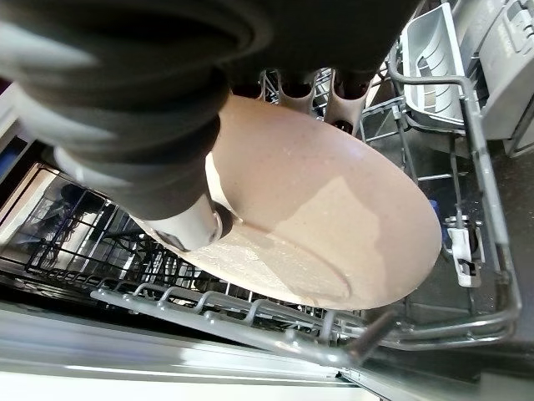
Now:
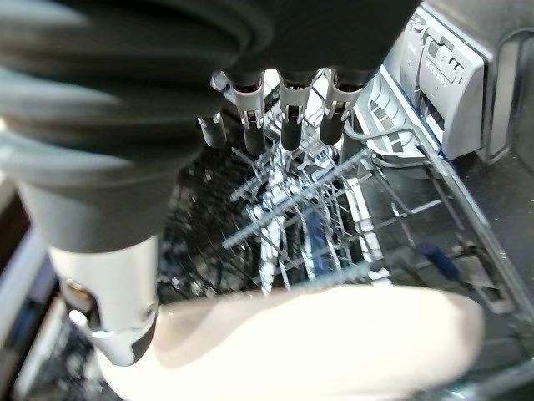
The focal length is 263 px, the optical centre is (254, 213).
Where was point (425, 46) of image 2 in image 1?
[505, 6]
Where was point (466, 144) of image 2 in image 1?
[499, 130]
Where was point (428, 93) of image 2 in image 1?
[485, 63]
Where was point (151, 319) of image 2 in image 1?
moved
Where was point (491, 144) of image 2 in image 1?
[523, 136]
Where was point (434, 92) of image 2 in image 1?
[492, 61]
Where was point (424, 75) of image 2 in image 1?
[490, 40]
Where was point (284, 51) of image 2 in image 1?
on the gripper
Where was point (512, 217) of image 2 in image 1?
[509, 213]
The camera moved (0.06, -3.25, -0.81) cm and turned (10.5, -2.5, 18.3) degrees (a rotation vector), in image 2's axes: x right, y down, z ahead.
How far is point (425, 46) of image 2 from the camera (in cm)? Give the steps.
Same point in image 1: (505, 6)
Lens distortion: too large to triangulate
Estimated depth ~ 23.0 cm
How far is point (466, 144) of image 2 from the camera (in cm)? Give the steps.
Same point in image 1: (499, 130)
Lens distortion: small
Without the rotation = (499, 130) rotated by (-10.5, 2.5, -18.3) degrees = (473, 106)
Disparity in y = 106 - 144 = -38 px
Pixels from centre = 106 - 213 = -107 px
Depth = (focal length * move down - pixels from centre * move ahead) / disparity = (263 * (-3.25) - (-107) * (-0.81)) / (-38) = (-854.75 - 86.67) / (-38) = -941.42 / (-38) = 24.8 cm
